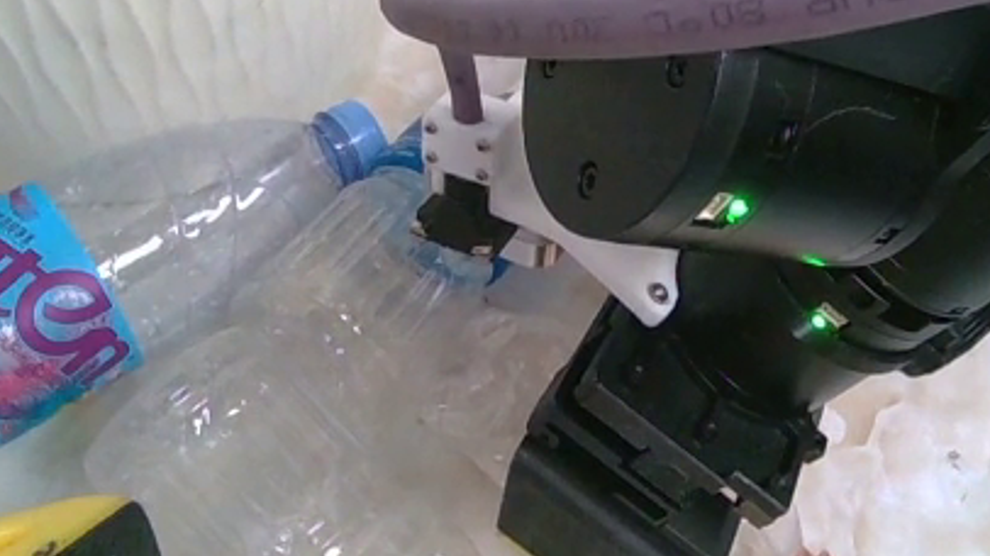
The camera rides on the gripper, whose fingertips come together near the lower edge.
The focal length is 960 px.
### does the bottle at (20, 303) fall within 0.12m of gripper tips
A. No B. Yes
A

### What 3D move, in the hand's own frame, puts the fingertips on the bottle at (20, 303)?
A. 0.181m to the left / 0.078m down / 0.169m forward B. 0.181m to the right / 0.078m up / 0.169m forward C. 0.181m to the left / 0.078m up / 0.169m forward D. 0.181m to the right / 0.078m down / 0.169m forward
A

